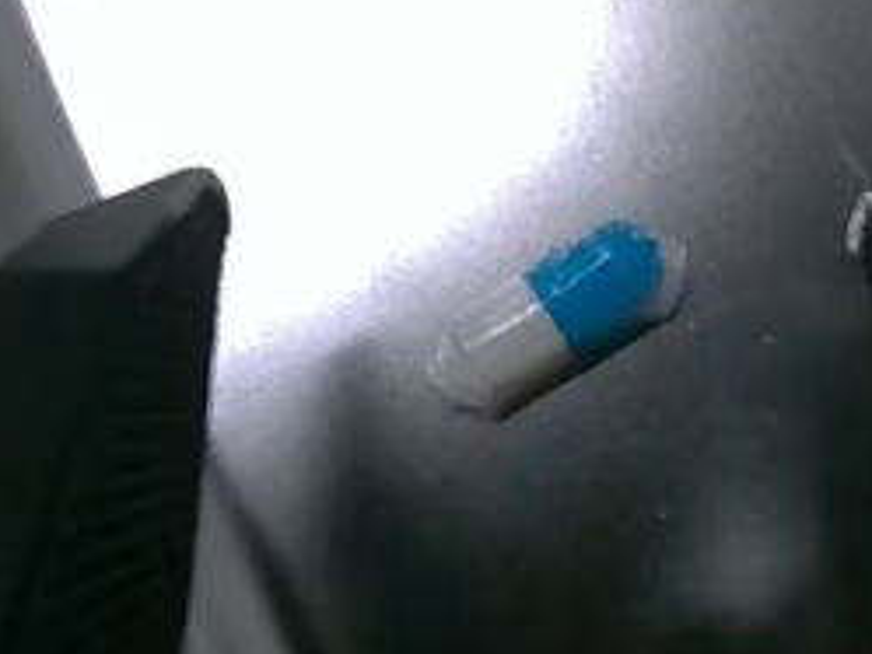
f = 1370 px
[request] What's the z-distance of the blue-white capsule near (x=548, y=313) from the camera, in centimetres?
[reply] approx. 12.2 cm
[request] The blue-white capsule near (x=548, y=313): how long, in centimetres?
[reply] approx. 2.5 cm
